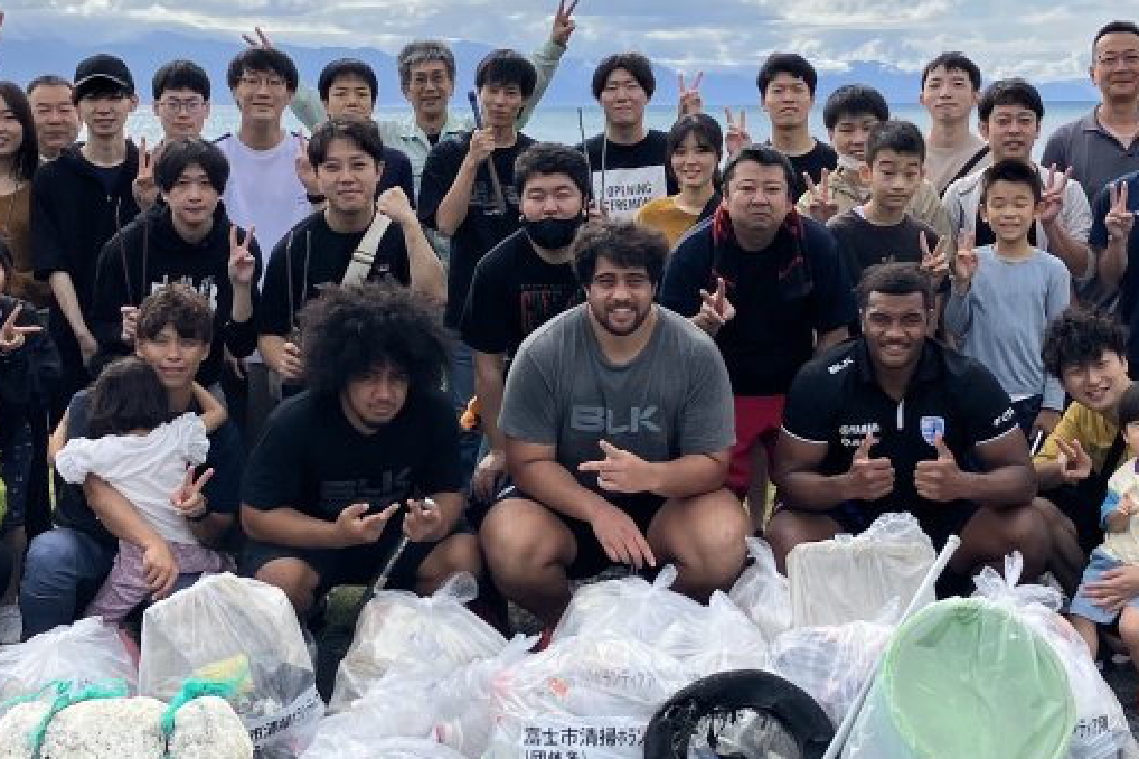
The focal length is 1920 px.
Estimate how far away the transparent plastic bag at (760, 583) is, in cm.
629.3
